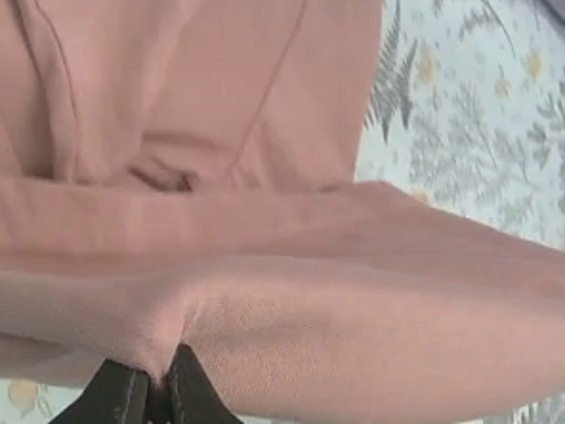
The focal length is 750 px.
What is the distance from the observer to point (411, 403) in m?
0.19

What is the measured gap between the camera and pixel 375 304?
0.548 ft

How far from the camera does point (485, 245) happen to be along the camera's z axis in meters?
0.29

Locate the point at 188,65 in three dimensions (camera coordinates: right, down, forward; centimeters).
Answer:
(-4.1, -6.2, 32.4)

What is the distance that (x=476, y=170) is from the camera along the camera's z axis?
49.9cm

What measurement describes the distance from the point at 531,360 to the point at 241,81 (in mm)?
186

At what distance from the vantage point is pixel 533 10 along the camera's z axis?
1.720 ft

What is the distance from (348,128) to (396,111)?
48 millimetres

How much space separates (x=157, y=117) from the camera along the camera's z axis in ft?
1.01

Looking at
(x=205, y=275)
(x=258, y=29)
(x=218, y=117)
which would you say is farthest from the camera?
(x=258, y=29)

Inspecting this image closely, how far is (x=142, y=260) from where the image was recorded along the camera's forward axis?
0.28 m

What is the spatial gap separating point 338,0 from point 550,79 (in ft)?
0.71

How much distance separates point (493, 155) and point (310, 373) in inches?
14.80

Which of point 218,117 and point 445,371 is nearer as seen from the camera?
point 445,371

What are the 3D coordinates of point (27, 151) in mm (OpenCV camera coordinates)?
(-94, -23, 269)

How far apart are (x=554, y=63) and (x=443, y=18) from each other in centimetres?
12.9

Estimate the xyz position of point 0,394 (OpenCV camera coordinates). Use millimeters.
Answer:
(-112, 73, 282)

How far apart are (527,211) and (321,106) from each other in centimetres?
22.5

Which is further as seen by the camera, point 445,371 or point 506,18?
point 506,18

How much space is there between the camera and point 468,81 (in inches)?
18.95

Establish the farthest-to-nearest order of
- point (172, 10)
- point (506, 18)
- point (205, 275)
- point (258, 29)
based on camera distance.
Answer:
1. point (506, 18)
2. point (258, 29)
3. point (172, 10)
4. point (205, 275)

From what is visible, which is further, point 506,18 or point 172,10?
point 506,18

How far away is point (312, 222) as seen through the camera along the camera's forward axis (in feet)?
1.13
